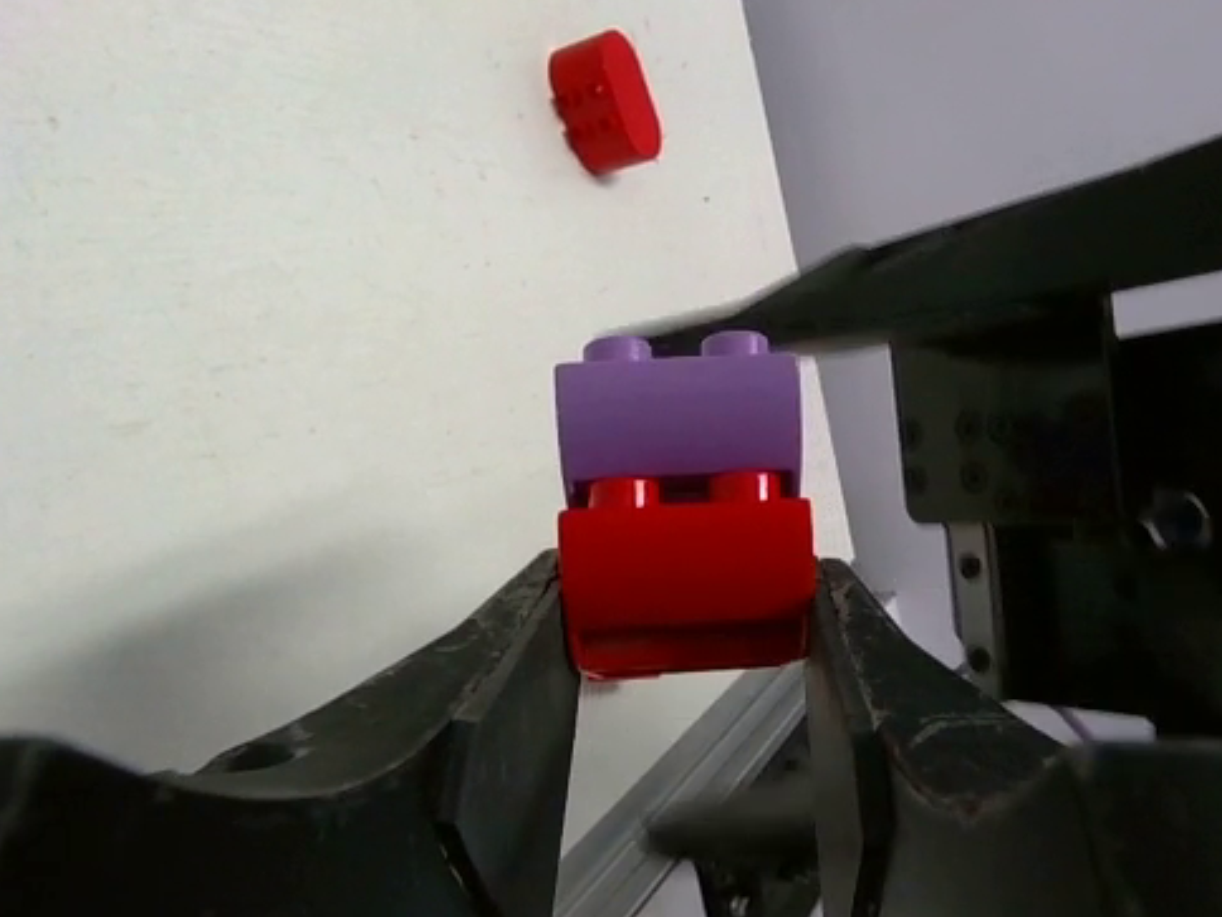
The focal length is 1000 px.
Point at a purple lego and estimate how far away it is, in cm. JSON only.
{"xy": [713, 413], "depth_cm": 13.0}
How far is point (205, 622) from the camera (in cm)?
28.2
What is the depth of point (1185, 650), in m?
0.175
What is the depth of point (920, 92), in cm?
74.0
